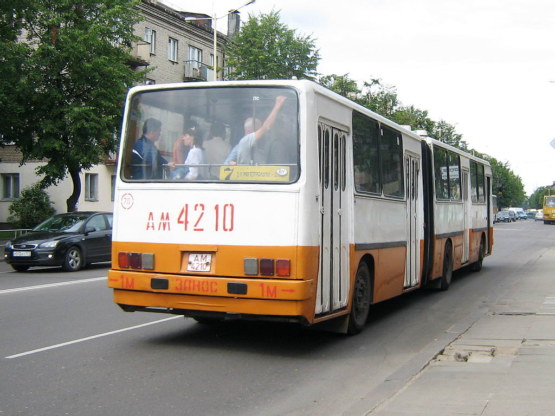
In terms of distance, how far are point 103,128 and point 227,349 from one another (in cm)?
1872

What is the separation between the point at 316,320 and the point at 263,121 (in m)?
2.16

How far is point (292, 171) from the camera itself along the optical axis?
6969 mm

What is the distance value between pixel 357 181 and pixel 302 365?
2.53 metres

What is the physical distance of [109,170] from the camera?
40094 millimetres

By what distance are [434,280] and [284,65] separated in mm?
29453

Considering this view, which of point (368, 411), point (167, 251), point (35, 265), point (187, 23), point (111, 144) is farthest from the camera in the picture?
point (187, 23)

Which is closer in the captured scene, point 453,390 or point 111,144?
point 453,390

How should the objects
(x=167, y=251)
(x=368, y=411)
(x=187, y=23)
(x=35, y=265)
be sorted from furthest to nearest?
(x=187, y=23) → (x=35, y=265) → (x=167, y=251) → (x=368, y=411)

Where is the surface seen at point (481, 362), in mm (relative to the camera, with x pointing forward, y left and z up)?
(6719, -2002, -1517)

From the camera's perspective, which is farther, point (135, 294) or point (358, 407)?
point (135, 294)

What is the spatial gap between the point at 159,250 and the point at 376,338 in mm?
3008

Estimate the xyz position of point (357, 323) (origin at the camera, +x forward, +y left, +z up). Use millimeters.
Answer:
(8539, -1006, -1440)

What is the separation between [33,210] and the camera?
35469mm

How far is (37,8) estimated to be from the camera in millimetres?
24328

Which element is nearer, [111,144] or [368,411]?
[368,411]

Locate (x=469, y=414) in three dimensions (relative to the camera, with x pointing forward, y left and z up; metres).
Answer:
(4.85, -1.36, -1.46)

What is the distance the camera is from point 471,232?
658 inches

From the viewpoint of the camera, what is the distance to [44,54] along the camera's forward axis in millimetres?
24734

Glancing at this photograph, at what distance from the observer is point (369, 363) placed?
7.07 metres

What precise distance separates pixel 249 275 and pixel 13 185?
35.5m

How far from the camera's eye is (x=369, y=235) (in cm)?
874

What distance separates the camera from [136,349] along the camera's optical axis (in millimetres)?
7465
